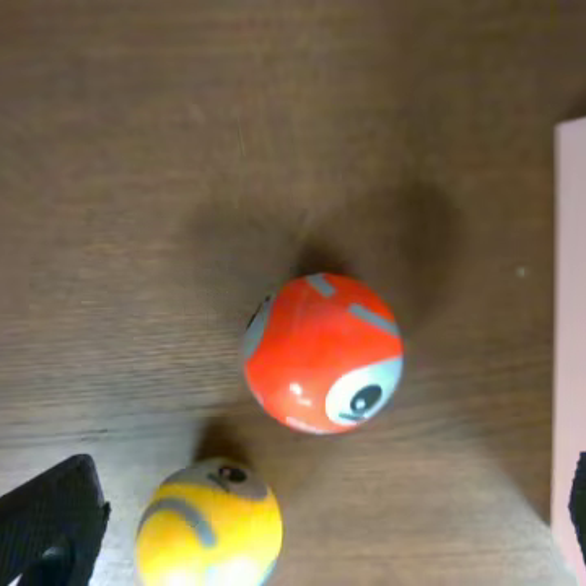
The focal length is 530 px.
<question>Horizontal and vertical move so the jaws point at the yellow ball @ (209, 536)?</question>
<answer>1.9 inches to the left, 3.8 inches down</answer>
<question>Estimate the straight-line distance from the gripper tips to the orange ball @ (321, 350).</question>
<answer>3.2 inches</answer>
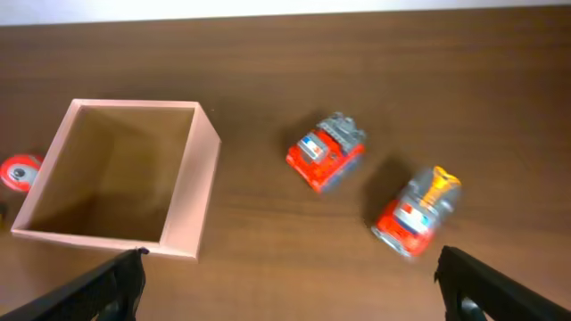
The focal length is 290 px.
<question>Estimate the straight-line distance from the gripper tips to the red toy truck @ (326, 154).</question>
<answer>11.2 inches</answer>
